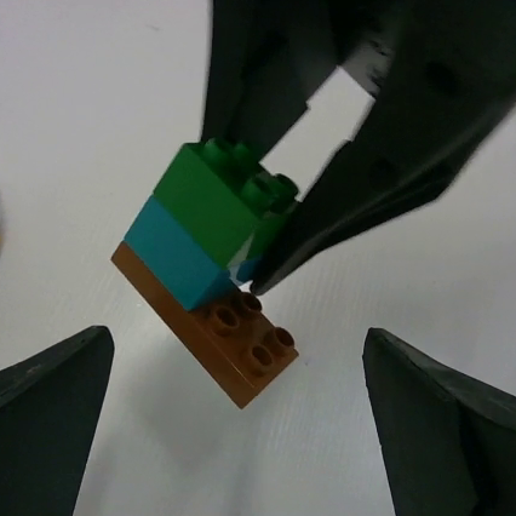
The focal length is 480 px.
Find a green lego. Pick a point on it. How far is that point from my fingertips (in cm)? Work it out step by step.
Where the fingertips would meet: pixel (235, 338), depth: about 14.9 cm
Green lego: pixel (233, 206), depth: about 13.2 cm
Forward = object depth - fingertip depth = 13.2 - 14.9 = -1.7 cm
Right of the fingertips: about 0.0 cm
Down from the fingertips: about -3.9 cm
Total distance = sqrt(forward^2 + right^2 + down^2) = sqrt((-1.7)^2 + 0.0^2 + (-3.9)^2) = 4.3 cm
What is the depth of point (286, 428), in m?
0.321
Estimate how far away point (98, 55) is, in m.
0.402
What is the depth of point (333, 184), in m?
0.128
